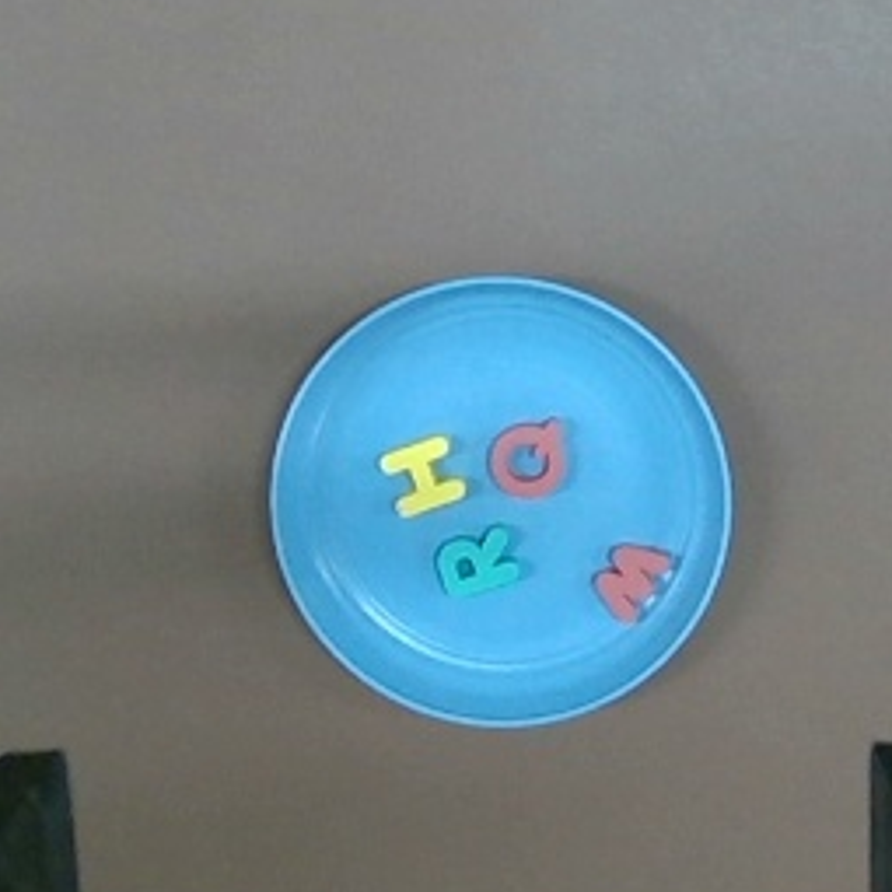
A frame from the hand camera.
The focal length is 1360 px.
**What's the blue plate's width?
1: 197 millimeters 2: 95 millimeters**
1

